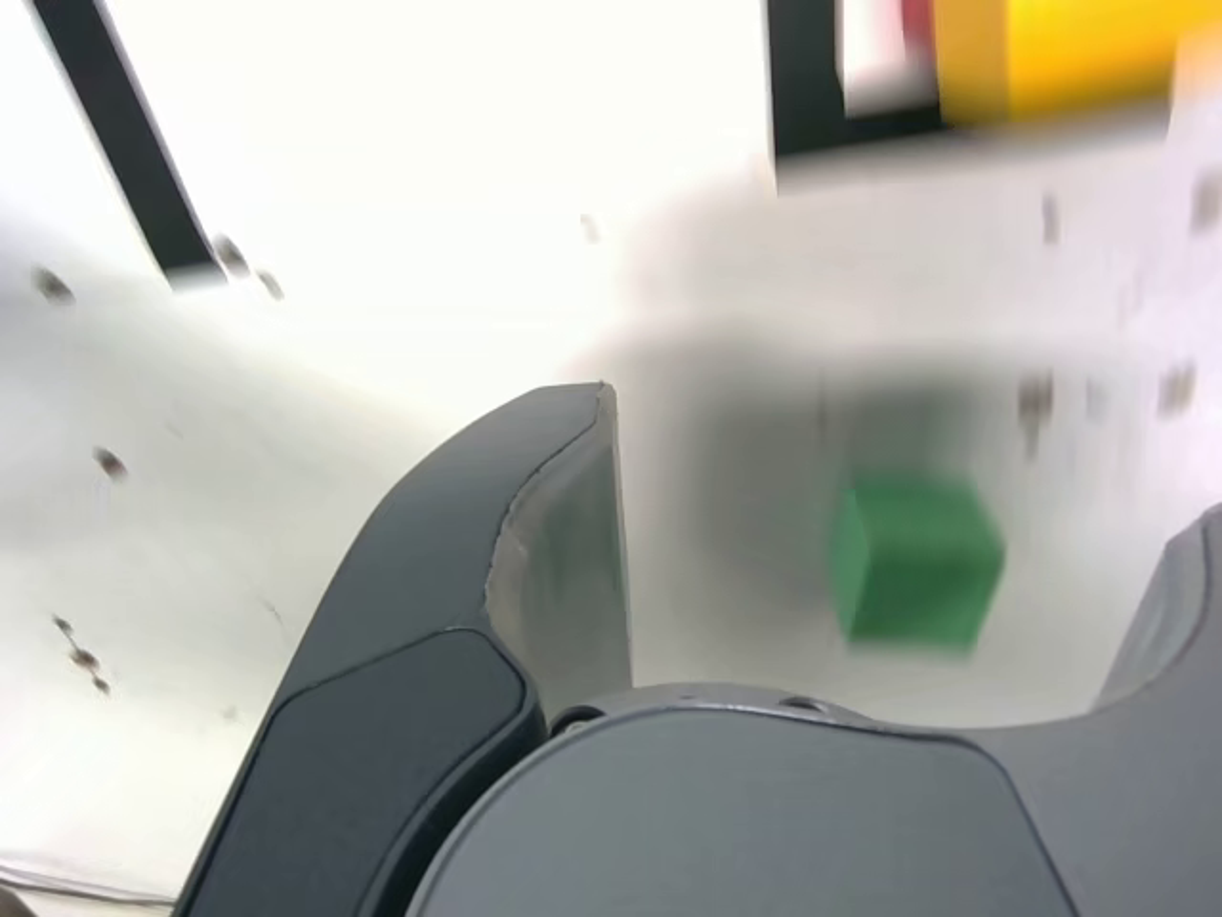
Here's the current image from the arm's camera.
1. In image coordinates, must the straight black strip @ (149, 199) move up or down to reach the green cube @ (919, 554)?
down
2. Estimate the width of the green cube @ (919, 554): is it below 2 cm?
no
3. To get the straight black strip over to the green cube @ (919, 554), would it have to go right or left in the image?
right
